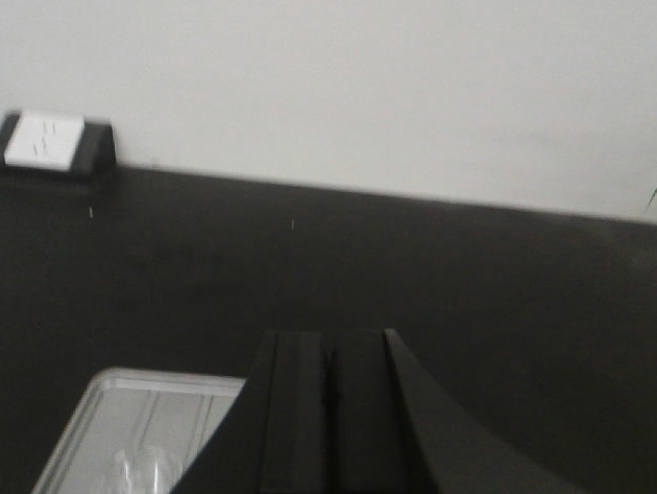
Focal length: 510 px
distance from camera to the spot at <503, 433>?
roughly 45.5 centimetres

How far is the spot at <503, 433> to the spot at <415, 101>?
roughly 46.9 centimetres

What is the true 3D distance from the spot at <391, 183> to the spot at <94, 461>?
roughly 56.8 centimetres

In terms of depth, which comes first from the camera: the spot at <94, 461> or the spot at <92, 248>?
the spot at <94, 461>

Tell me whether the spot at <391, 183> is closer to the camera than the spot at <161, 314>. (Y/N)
N

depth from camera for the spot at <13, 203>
roughly 66.8 centimetres

